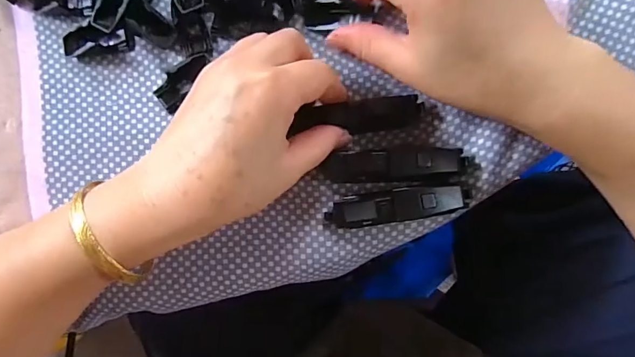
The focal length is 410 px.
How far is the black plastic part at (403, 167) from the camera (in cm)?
23.8
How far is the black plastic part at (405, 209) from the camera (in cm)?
23.6
